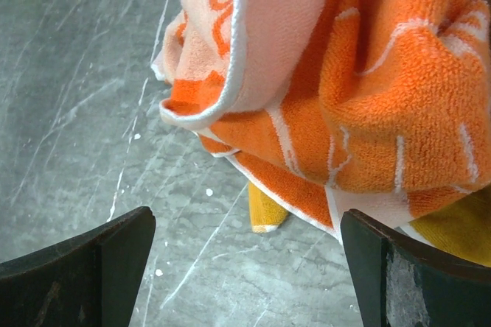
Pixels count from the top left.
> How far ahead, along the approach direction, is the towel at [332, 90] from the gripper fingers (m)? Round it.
0.03m
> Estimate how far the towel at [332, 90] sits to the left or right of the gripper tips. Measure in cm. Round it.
4cm to the right
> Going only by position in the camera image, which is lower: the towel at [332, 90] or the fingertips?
the fingertips
